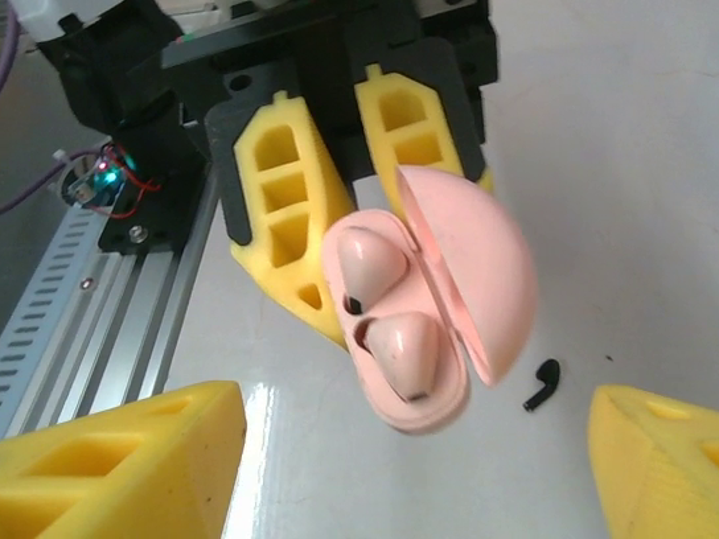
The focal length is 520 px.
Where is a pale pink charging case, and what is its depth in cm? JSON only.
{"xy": [471, 278], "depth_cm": 8.9}
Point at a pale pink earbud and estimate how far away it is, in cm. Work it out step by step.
Position in the image: (403, 344)
Opposite edges: (401, 313), (401, 396)
Apparent size = 396 - 313 = 83 px
Real size ≈ 1.5 cm
Depth = focal length * real size / apparent size = 520 * 1.5 / 83 = 9.4 cm
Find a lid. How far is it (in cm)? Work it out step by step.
Position in the image: (473, 249)
Opposite edges: (442, 170), (515, 359)
Apparent size = sqrt((515 - 442)^2 + (359 - 170)^2) = 203 px
Real size ≈ 3.8 cm
Depth = focal length * real size / apparent size = 520 * 3.8 / 203 = 9.7 cm
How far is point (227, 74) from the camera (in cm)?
13.9
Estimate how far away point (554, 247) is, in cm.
36.3
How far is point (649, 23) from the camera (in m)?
0.533
